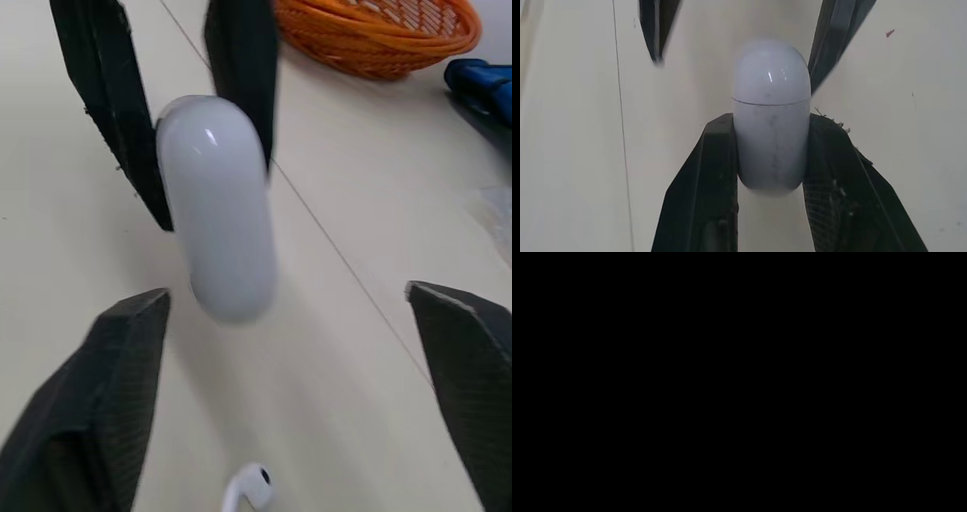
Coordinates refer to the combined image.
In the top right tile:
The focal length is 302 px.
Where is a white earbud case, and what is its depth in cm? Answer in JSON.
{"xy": [770, 114], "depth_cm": 7.4}
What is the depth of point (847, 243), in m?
0.062
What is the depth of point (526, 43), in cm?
36.4
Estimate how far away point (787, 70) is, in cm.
7.4
